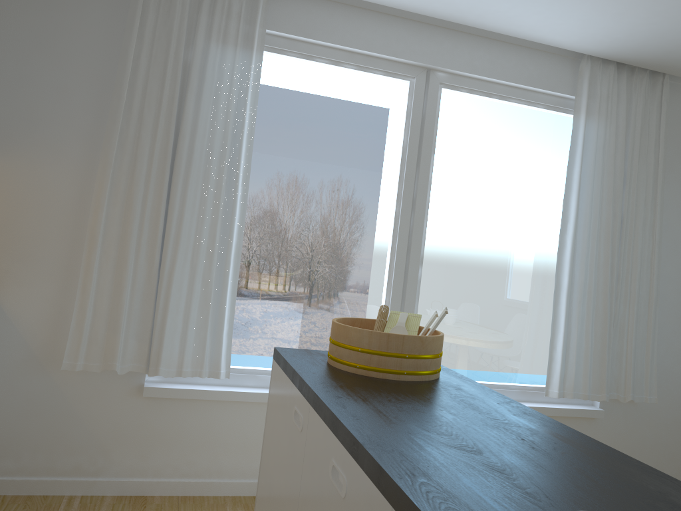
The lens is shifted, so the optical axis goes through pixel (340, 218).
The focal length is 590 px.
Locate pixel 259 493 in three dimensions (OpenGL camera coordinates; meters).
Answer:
(-0.28, -0.95, -2.03)

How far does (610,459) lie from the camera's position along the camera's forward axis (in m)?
1.22

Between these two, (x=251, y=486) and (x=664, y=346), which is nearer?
(x=251, y=486)

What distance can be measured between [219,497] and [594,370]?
2271 millimetres

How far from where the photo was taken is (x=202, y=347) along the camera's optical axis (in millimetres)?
2923

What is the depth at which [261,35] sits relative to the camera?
315 centimetres

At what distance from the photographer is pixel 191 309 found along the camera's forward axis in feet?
9.55

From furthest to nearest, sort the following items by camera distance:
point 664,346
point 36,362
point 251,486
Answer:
1. point 664,346
2. point 251,486
3. point 36,362

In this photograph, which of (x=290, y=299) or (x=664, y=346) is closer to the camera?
(x=290, y=299)

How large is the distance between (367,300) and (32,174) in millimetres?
1860

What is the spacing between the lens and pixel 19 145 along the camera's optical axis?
2.83 m

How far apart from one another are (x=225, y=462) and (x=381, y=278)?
1.29 m

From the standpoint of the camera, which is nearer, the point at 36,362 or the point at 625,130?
the point at 36,362

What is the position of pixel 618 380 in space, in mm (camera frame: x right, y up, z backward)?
(1708, -995, -3620)

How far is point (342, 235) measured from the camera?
3.36 meters

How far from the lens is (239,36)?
306 cm

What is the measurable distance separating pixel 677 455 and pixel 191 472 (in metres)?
3.08

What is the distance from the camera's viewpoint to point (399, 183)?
136 inches

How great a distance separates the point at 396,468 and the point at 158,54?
8.28 feet

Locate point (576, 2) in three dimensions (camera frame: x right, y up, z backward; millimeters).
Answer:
(1186, 1086, -2961)

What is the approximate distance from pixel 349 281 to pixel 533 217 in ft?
4.15

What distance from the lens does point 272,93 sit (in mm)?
3271

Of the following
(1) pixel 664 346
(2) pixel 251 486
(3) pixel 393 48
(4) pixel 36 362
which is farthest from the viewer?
(1) pixel 664 346
